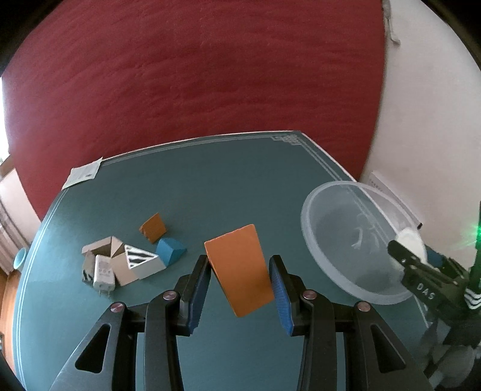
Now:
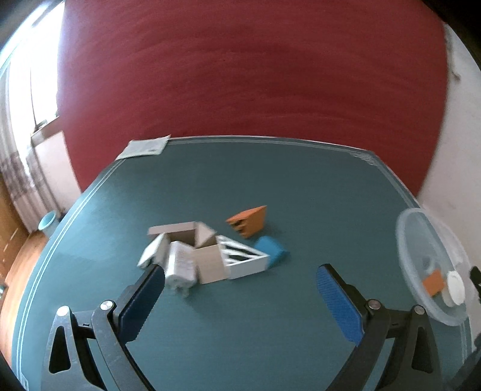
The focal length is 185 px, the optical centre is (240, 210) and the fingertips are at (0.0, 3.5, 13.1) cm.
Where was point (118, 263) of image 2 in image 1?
[69, 279]
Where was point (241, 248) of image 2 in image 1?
[139, 252]
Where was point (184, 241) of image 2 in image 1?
[103, 254]
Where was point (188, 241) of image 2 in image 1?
[107, 253]
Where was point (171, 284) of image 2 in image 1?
[98, 289]
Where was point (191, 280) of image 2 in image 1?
[112, 284]
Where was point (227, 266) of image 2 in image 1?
[130, 269]
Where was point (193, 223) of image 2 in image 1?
[110, 238]
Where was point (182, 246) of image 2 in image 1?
[102, 258]
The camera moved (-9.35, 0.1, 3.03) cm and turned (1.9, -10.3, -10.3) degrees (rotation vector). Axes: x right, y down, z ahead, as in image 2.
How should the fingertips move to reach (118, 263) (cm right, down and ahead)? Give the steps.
Match in image 1: (69, 279)
Lens distortion: too large to triangulate
Depth by eye ≈ 19.6 cm
Right of the camera ≈ -16.0 cm
Down from the camera ≈ 6.8 cm
Offset = (right, down, depth) - fingertips = (-16.0, 6.8, 19.6) - (0.0, 3.5, 13.1) = (-16.0, 3.3, 6.5) cm
Would closing now pinch that exact spot? no
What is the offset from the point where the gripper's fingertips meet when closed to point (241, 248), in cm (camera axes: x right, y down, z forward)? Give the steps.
Match in image 1: (139, 252)
Lens distortion: too large to triangulate
Depth by eye ≈ 18.4 cm
Right of the camera = (x - centre x) × depth / focal length = (241 - 240) × 18.4 / 185 = 0.1 cm
Down from the camera = (y - centre y) × depth / focal length = (248 - 210) × 18.4 / 185 = 3.8 cm
Offset = (right, down, depth) - fingertips = (0.1, 3.8, 18.4) - (0.0, 3.5, 13.1) = (0.1, 0.3, 5.3) cm
Would closing now pinch that exact spot? no
